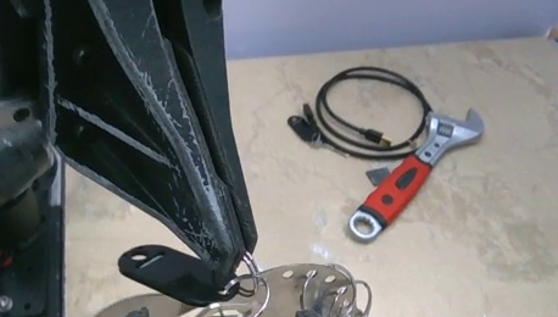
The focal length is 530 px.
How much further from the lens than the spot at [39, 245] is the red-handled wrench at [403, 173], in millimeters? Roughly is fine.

112 mm

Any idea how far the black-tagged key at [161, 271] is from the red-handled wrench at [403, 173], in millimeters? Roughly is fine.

447 mm

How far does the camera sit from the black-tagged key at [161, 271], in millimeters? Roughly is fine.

180 mm

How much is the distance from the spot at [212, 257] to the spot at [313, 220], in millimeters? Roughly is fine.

395 mm

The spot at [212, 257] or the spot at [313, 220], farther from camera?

the spot at [313, 220]

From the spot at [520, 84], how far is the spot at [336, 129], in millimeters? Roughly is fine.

286 mm

